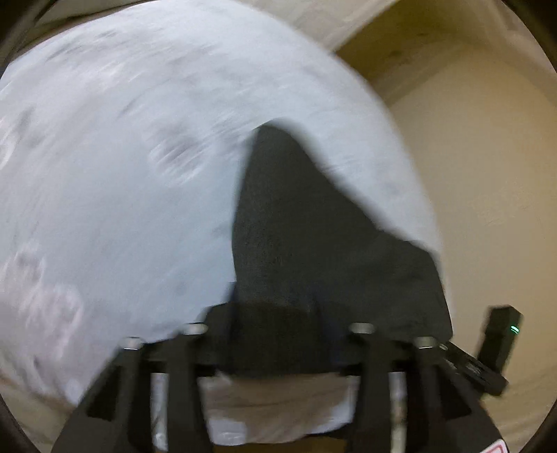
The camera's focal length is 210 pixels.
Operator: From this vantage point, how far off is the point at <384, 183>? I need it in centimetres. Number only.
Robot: 39.0
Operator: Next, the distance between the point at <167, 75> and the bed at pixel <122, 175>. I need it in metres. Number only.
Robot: 0.160
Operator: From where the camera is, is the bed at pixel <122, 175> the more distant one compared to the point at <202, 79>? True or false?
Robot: False.
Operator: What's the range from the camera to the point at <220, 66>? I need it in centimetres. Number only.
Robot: 24.5
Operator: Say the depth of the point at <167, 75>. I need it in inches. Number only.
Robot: 7.0
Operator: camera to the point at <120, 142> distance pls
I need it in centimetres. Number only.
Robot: 12.4
